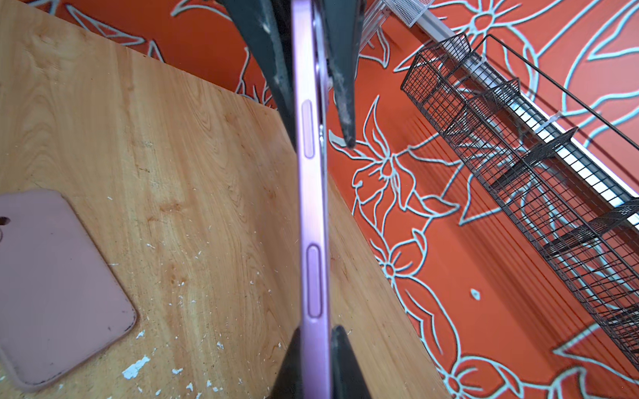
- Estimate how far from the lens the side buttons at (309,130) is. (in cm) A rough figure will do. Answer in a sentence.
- Looking through the camera, the side buttons at (309,130) is about 8 centimetres away.
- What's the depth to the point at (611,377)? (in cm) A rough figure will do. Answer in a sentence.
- The z-distance from the camera to the point at (611,377) is 39 centimetres.
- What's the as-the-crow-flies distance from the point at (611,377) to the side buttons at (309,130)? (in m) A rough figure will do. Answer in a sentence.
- The real-world distance between the point at (611,377) and the side buttons at (309,130) is approximately 0.61 metres.
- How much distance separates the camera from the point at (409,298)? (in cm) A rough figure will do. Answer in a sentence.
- The estimated depth of the point at (409,298) from the camera is 58 centimetres.
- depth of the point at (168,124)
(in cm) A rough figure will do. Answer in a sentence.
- From where the picture was taken, the point at (168,124) is about 41 centimetres away.
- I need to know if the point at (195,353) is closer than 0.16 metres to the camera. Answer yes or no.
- no
